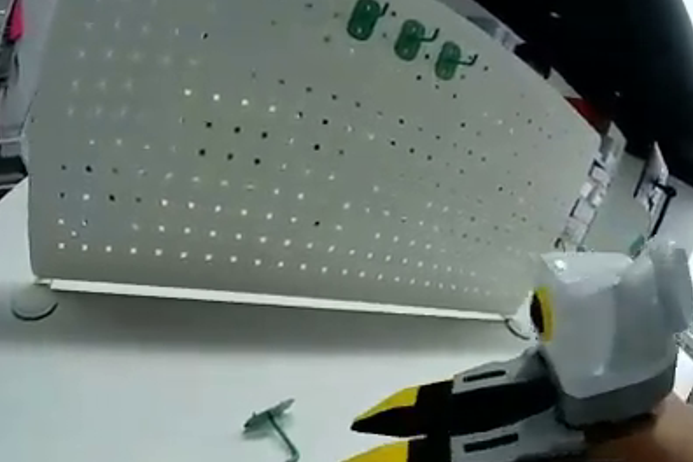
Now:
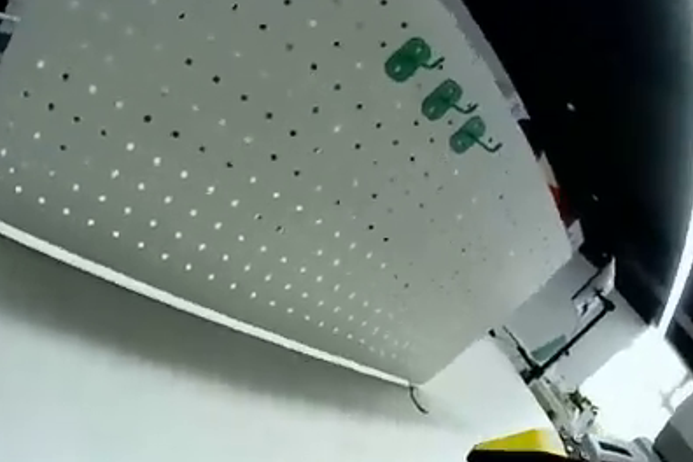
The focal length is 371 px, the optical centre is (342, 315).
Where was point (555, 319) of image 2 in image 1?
[632, 221]
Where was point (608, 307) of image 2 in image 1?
[670, 194]
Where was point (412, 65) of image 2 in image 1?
[369, 21]
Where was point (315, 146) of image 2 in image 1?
[323, 118]
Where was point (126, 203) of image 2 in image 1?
[184, 225]
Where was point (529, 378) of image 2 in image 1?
hidden
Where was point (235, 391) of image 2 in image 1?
[334, 356]
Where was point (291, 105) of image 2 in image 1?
[287, 91]
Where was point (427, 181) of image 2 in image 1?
[434, 113]
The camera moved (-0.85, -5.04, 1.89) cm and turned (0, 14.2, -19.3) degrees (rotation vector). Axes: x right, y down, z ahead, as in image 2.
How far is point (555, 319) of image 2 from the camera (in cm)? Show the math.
In image 1: (632, 221)
Lens distortion: too large to triangulate
Estimated depth ≈ 435.6 cm
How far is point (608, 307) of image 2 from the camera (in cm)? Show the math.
In image 1: (670, 194)
Lens distortion: too large to triangulate
Estimated depth ≈ 184.1 cm
